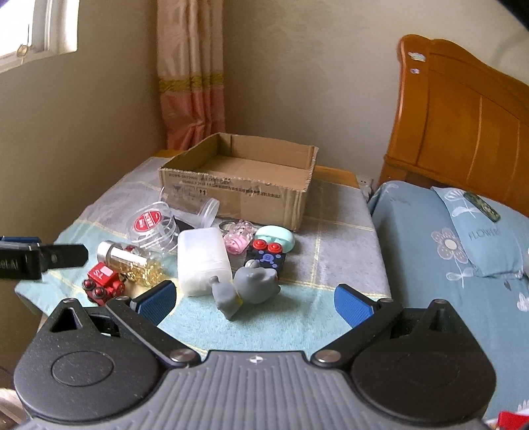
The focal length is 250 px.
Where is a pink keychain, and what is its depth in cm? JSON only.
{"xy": [238, 236], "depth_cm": 34.9}
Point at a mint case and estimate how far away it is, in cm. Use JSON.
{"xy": [276, 238], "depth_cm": 35.6}
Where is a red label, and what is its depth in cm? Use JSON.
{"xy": [152, 225], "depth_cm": 32.3}
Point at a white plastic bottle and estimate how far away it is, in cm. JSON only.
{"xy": [202, 261], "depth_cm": 28.3}
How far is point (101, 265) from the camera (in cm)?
27.8
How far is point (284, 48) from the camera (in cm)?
84.3
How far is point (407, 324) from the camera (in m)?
0.08
